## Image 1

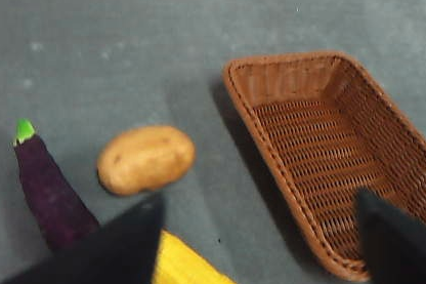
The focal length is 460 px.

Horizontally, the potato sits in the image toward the left.
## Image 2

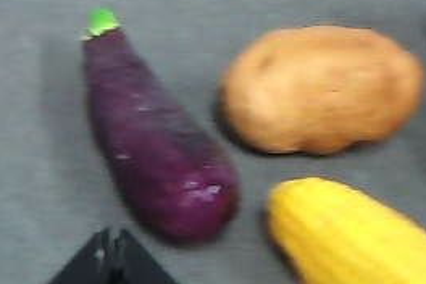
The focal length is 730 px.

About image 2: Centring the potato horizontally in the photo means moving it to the left.
